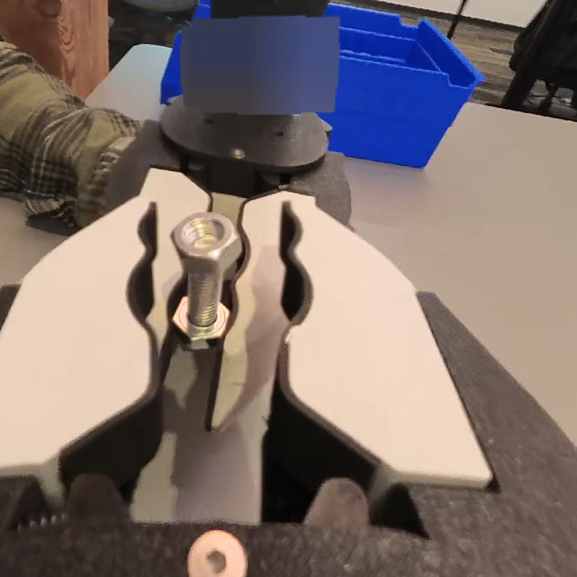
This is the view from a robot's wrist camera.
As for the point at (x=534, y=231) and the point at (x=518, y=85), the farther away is the point at (x=518, y=85).
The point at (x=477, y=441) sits 7.4 cm from the camera.
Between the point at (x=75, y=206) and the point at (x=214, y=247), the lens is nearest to the point at (x=214, y=247).
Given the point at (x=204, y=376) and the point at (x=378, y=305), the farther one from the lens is the point at (x=204, y=376).
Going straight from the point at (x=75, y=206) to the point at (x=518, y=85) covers 127.5 cm.
